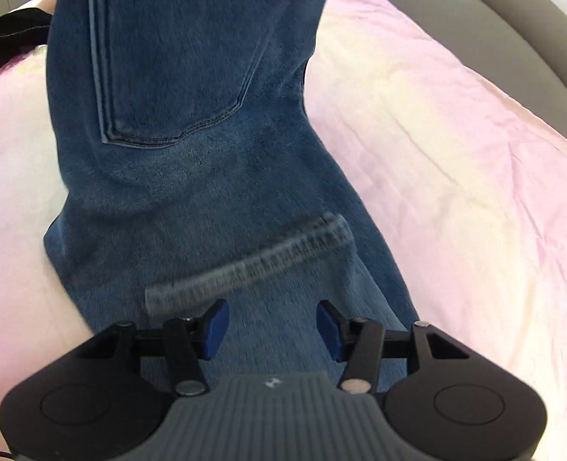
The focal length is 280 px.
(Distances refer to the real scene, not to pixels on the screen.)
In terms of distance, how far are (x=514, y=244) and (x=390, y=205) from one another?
0.802ft

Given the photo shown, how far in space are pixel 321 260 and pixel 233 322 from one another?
3.31 inches

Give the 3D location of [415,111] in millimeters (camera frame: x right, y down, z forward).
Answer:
(199, -180, 361)

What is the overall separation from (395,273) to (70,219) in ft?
0.914

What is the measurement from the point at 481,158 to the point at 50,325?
58.3cm

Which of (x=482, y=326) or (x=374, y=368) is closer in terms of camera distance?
(x=374, y=368)

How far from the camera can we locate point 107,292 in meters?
0.174

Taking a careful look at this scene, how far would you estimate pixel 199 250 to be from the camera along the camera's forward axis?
20.6 centimetres

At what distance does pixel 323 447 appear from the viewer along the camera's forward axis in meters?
0.039

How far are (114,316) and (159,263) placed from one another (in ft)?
0.176

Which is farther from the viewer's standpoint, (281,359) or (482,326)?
(482,326)

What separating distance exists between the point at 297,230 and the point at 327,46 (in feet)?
1.099

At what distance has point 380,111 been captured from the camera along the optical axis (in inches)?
13.17

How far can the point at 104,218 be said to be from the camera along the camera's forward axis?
0.183 m

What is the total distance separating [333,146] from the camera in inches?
11.18

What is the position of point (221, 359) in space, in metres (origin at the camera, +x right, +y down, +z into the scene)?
(-0.043, 0.091, 0.179)

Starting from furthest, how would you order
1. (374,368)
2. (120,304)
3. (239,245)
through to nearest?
1. (239,245)
2. (120,304)
3. (374,368)

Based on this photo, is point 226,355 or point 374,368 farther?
point 226,355

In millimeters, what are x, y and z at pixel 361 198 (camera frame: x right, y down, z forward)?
(76, -31, 266)

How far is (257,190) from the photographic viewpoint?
0.238 meters

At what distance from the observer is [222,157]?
233 mm

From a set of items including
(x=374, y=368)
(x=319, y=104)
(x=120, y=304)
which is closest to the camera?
(x=374, y=368)

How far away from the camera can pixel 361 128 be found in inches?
12.14
